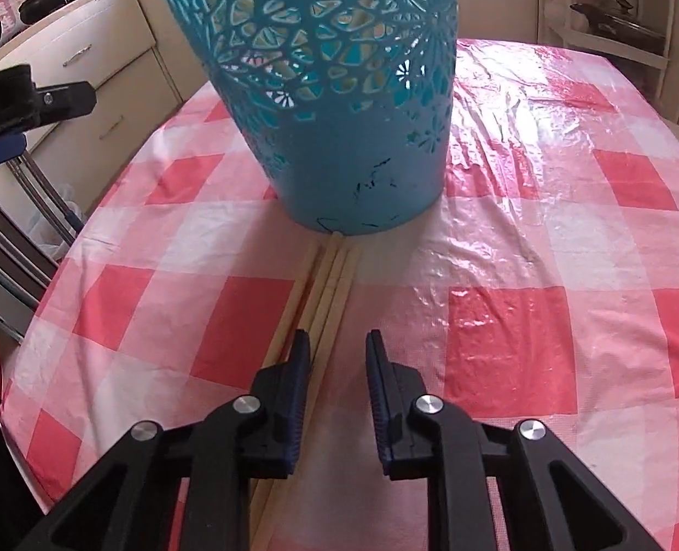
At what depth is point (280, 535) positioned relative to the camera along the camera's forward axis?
0.093m

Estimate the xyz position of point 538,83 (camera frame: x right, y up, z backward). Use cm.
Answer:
(17.8, 16.8, -22.4)

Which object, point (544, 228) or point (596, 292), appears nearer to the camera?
point (596, 292)

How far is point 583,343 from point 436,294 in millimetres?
69

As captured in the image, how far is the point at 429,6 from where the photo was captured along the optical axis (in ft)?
0.270

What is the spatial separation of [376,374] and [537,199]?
0.438ft

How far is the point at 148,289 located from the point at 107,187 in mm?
1199

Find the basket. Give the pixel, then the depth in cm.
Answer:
(334, 84), 9.7 cm

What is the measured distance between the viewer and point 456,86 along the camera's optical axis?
236 mm

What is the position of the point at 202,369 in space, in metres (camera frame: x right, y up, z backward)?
(-0.062, -0.044, -0.140)

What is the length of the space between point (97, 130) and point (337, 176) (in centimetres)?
126.9

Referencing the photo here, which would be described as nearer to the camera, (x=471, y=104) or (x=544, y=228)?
(x=544, y=228)

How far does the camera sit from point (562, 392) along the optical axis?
10.2 centimetres

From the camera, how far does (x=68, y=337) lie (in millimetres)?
165

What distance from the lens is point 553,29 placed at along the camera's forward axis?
589mm

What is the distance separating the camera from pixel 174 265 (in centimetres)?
18.3

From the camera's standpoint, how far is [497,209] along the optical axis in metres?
0.159

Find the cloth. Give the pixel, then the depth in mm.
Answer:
(558, 308), 121 mm

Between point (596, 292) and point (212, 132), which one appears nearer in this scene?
point (596, 292)
